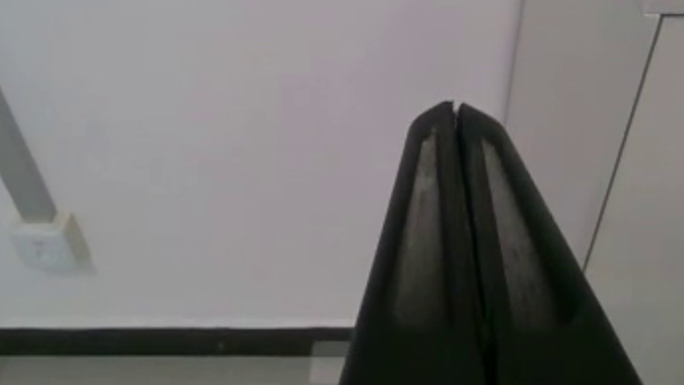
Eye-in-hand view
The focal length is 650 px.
**Find the distance between the spot at pixel (228, 10) and the camera.
Options: 63.2 cm | 10.0 cm | 34.1 cm | 18.4 cm**
63.2 cm

**Along the viewing direction, how far away is the spot at pixel (401, 68)?
Options: 97.3 cm | 66.0 cm | 44.8 cm**
66.0 cm

**please estimate depth for the spot at pixel (82, 130)
Options: 74.6 cm | 49.5 cm | 32.9 cm | 21.8 cm**
74.6 cm

